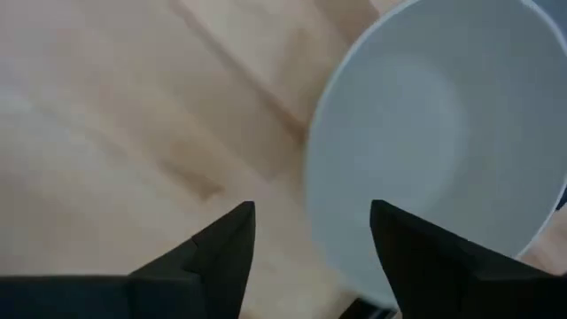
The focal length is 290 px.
Operator: Looking at this photo, what's the depth of the grey-white bowl at 434,133? Roughly is fine.
Robot: It's roughly 22 cm from the lens.
Operator: closest to cam between the spot at pixel 350,212 and the spot at pixel 446,234?
Robot: The spot at pixel 446,234 is in front.
Operator: Can you tell me which is farther away, the spot at pixel 238,29 or the spot at pixel 399,109?
Robot: The spot at pixel 399,109 is farther.
